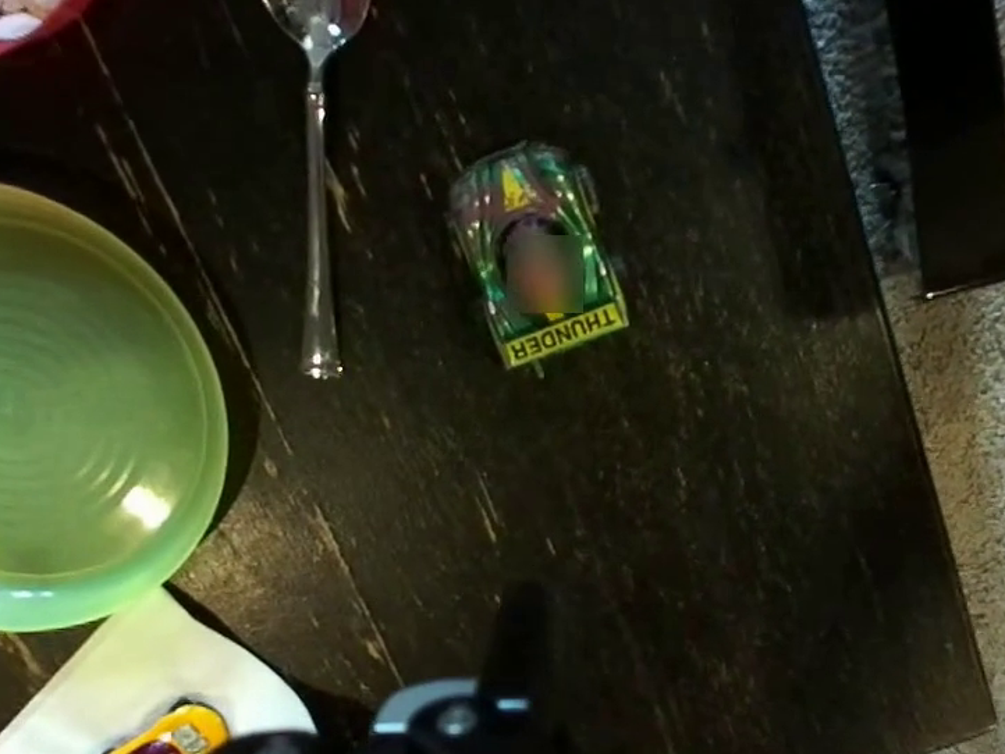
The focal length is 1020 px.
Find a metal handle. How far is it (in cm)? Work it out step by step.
Pixel: (320, 363)
Edge pixels: (321, 84), (321, 377)
Size in pixels = 377 − 84 = 293 px
Actual size ≈ 11.6 cm
Depth = focal length × actual size / size in pixels = 1020 × 11.6 / 293 = 40.4 cm
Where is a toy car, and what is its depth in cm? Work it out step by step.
Pixel: (525, 192)
Edge pixels: (501, 150), (575, 346)
Size in pixels = √((575 − 501)² + (346 − 150)²) = 210 px
Actual size ≈ 8.2 cm
Depth = focal length × actual size / size in pixels = 1020 × 8.2 / 210 = 39.8 cm
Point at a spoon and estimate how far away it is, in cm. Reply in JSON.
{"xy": [327, 25], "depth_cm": 38.5}
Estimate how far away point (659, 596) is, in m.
0.47
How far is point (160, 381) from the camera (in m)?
0.43
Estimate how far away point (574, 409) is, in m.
0.45
